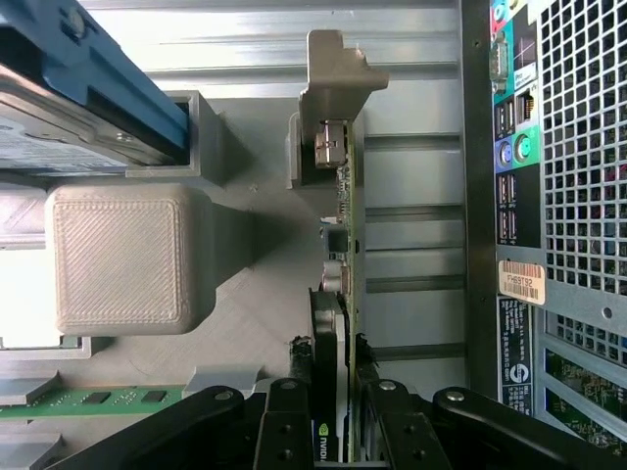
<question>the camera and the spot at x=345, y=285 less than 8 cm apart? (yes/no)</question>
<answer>No.</answer>
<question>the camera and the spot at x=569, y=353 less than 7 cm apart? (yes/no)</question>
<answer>No.</answer>
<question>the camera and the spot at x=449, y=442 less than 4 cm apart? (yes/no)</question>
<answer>No.</answer>
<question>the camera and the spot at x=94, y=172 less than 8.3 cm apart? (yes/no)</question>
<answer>No.</answer>
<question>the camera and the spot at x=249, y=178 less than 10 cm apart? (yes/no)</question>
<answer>No.</answer>
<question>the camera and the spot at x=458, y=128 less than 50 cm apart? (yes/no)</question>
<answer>Yes.</answer>
